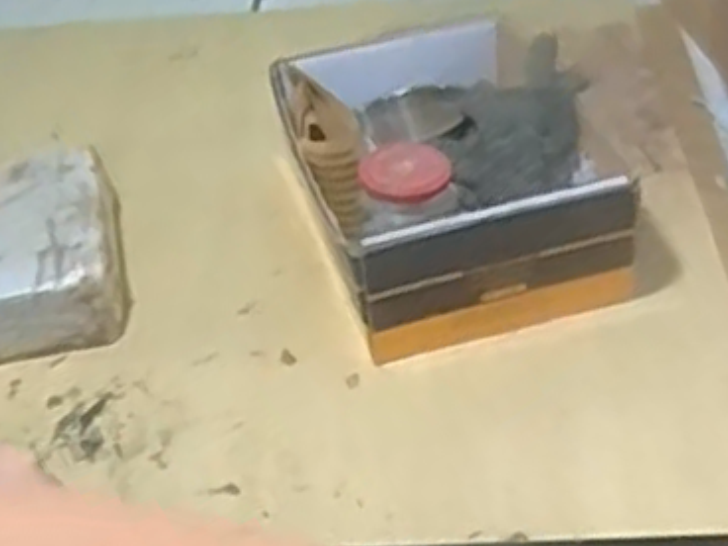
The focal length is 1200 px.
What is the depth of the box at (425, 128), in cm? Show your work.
Opposite edges: (323, 234), (619, 155)
Physical size ≈ 24.6 cm
Size in pixels = √((619 - 323)² + (234 - 155)²) = 306 px
Depth = focal length × physical size / size in pixels = 1200 × 24.6 / 306 = 96.5 cm
